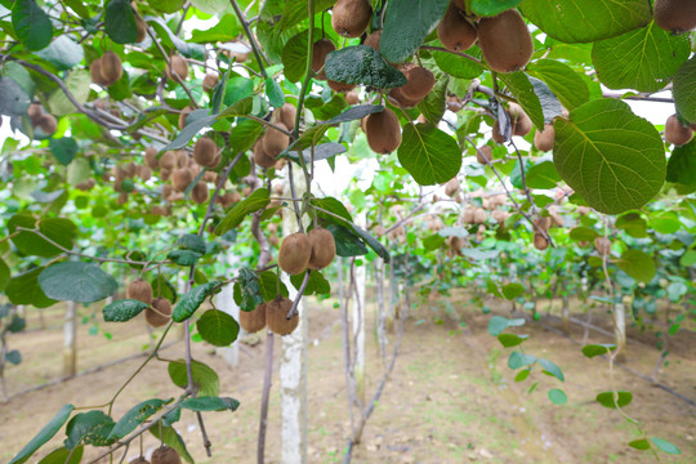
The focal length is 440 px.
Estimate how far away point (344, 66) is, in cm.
44.3
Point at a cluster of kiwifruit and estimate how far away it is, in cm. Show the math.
Pixel: (307, 251)
Edges: (279, 261), (334, 241)
Apparent size = sqrt((334 - 279)^2 + (261 - 241)^2) = 59 px
Physical size ≈ 8.1 cm
Depth = focal length * physical size / apparent size = 440 * 8.1 / 59 = 60.4 cm
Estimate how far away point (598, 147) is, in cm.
54.7
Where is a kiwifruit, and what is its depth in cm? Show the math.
Pixel: (505, 41)
Edges: (498, 16), (513, 71)
Apparent size = sqrt((513 - 498)^2 + (71 - 16)^2) = 57 px
Physical size ≈ 5.8 cm
Depth = focal length * physical size / apparent size = 440 * 5.8 / 57 = 44.8 cm
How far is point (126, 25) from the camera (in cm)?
80.2
